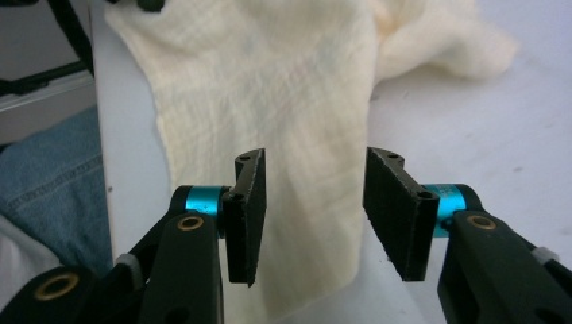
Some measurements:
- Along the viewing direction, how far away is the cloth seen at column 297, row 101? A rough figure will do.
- Around 7 in.
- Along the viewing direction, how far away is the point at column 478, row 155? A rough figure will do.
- Around 6 in.
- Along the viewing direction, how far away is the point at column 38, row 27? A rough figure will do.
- Around 53 in.
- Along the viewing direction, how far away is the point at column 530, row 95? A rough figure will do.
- Around 6 in.
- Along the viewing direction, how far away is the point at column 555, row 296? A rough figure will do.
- Around 2 in.
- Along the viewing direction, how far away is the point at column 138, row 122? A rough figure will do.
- Around 7 in.
